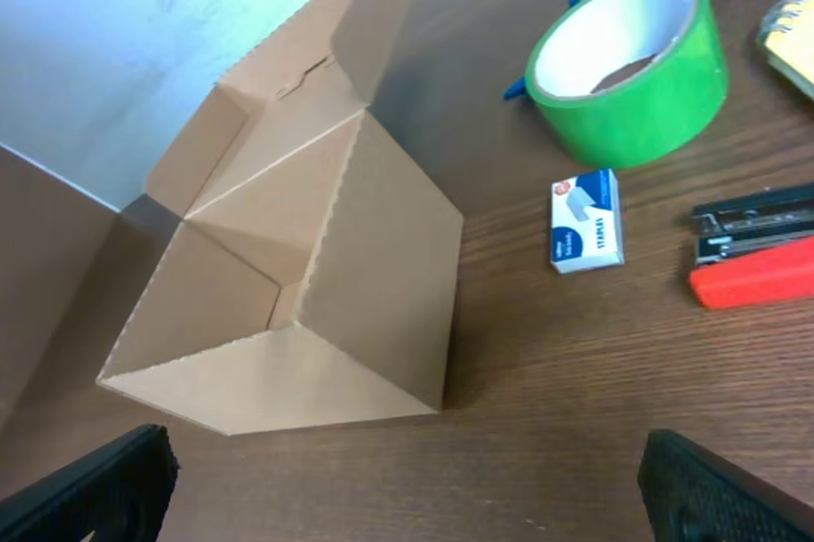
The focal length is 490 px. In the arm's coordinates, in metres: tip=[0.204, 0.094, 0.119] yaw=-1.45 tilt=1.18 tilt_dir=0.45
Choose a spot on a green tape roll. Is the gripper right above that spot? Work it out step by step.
Green tape roll: at (621, 125)
Going straight down, the gripper lands at: (631, 536)
Offset right in the image ≈ 0.049 m (measured in the arm's xy plane; from this camera angle, the point appears left of the landing spot)
Offset up in the image ≈ 0.171 m
Image right, in the arm's axes = (cos(yaw), sin(yaw)) = (cos(-1.45), sin(-1.45)) = (0.121, -0.993)
Image up, in the arm's axes = (-sin(yaw), cos(yaw)) = (0.993, 0.121)
Move = offset right * image right + offset up * image up = 0.049 * (0.121, -0.993) + 0.171 * (0.993, 0.121) = (0.176, -0.028) m
Goal = tip + move = (0.204, 0.094) + (0.176, -0.028) = (0.380, 0.066) m
Distance to move = sqrt(0.176^2 + (-0.028)^2) = 0.178 m
Lined up (within 0.02 m)? 0.178 >= 0.02, so no
